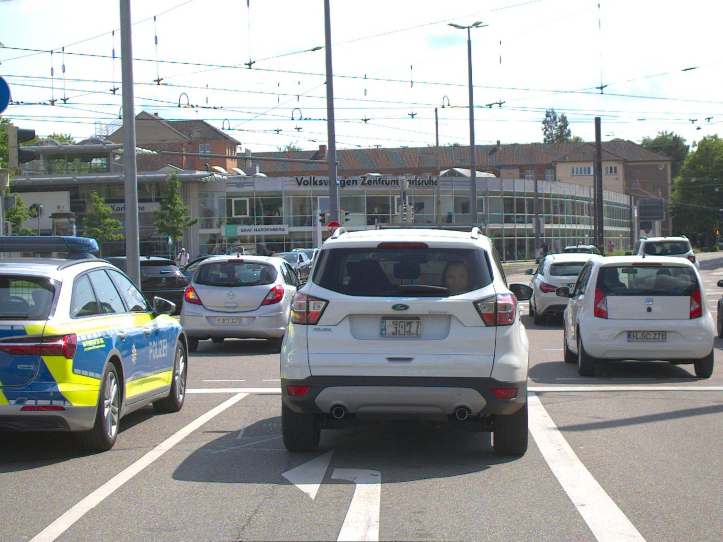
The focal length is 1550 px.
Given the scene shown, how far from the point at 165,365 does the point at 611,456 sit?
411cm

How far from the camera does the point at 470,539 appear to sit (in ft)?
27.0

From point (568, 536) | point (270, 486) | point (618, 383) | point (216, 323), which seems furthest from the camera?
point (216, 323)

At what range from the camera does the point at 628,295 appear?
59.9 feet

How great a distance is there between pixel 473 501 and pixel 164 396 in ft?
14.4

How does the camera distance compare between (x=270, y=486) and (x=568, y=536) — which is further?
(x=270, y=486)

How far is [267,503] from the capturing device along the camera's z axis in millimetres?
9489

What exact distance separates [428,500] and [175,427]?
433cm

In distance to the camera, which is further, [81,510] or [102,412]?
[102,412]

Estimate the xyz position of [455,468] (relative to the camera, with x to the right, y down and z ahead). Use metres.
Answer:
(0.66, 1.39, 10.97)

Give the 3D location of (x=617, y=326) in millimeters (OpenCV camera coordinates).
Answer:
(3003, 648, 18264)

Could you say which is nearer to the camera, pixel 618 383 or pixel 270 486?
pixel 270 486

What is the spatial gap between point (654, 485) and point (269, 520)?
9.62ft

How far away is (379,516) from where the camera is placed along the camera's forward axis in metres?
8.89

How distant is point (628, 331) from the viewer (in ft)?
59.7

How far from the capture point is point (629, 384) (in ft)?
59.7

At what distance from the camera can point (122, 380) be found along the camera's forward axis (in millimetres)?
11577

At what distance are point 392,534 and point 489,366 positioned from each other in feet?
7.69

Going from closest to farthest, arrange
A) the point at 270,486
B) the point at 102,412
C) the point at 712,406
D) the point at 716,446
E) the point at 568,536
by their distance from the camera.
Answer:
the point at 568,536 < the point at 270,486 < the point at 102,412 < the point at 716,446 < the point at 712,406

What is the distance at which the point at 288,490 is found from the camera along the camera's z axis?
32.4 ft

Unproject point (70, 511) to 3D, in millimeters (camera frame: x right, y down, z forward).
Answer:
(-1707, 1400, 9054)

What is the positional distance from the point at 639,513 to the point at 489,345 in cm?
188

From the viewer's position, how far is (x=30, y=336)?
10701 millimetres
